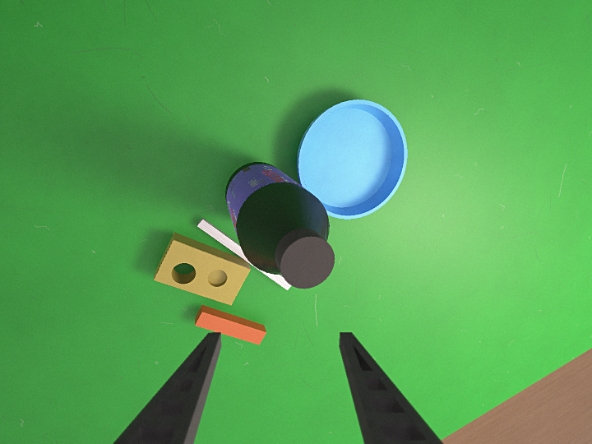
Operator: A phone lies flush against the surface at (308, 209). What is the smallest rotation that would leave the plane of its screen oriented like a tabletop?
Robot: about 60 deg
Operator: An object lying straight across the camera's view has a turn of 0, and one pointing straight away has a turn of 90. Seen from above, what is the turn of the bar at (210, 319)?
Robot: about 31 deg
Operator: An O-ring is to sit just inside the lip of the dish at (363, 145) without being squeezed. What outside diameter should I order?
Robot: about 0.104 m
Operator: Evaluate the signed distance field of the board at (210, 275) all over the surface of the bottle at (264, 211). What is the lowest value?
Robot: about 0.035 m
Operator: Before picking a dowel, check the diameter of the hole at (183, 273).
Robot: about 0.021 m
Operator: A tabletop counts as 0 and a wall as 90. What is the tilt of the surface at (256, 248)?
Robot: about 61 deg
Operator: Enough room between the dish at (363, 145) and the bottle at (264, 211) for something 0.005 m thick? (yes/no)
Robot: yes
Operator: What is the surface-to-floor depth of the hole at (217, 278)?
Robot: about 0.005 m
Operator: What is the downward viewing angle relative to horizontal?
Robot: about 66 deg
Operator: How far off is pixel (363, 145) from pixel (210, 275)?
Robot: about 0.193 m
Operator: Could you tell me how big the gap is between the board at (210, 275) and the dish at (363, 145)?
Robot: about 0.086 m
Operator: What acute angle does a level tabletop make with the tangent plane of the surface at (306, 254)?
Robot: about 0 deg
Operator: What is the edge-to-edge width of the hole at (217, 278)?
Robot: about 0.018 m
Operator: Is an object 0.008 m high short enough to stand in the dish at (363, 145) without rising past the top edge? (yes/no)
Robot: yes
